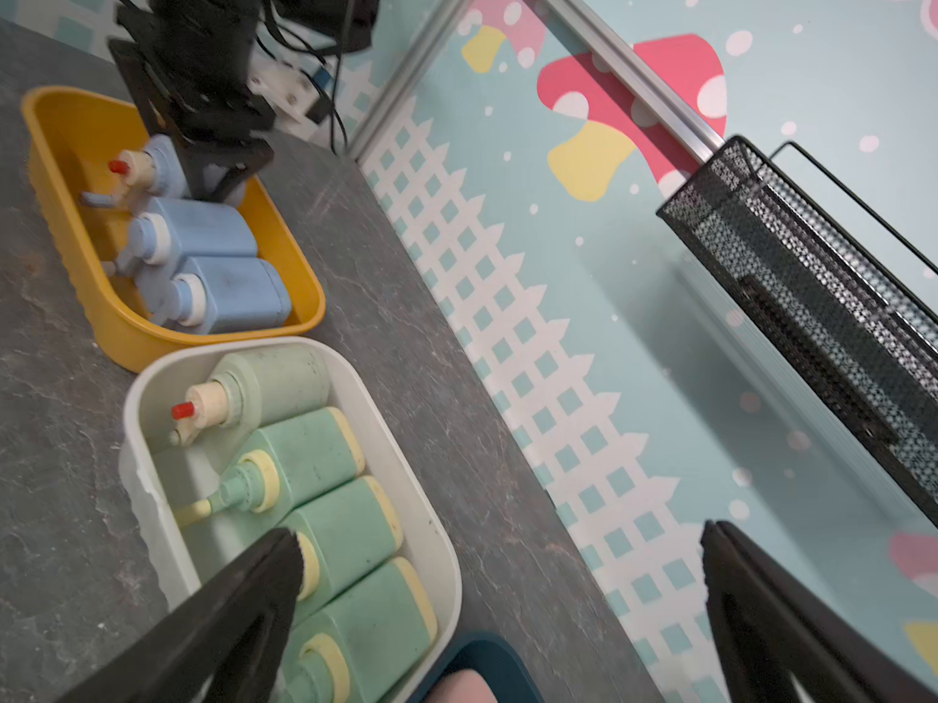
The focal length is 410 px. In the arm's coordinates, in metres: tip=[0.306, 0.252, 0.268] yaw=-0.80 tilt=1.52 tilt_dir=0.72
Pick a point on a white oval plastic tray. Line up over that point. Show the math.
White oval plastic tray: pixel (159, 488)
Spot straight below the gripper: below the image
Offset right in the image ≈ -0.074 m
Offset up in the image ≈ 0.089 m
Image right, in the arm's axes = (cos(yaw), sin(yaw)) = (cos(-0.80), sin(-0.80)) = (0.697, -0.717)
Image up, in the arm's axes = (-sin(yaw), cos(yaw)) = (0.717, 0.697)
Move = offset right × image right + offset up × image up = -0.074 × (0.697, -0.717) + 0.089 × (0.717, 0.697) = (0.012, 0.115) m
Goal = tip + move = (0.306, 0.252) + (0.012, 0.115) = (0.318, 0.367) m
Distance to move = √(0.012² + 0.115²) = 0.116 m
Lined up already (within 0.02 m)? 0.116 ≥ 0.02, so no
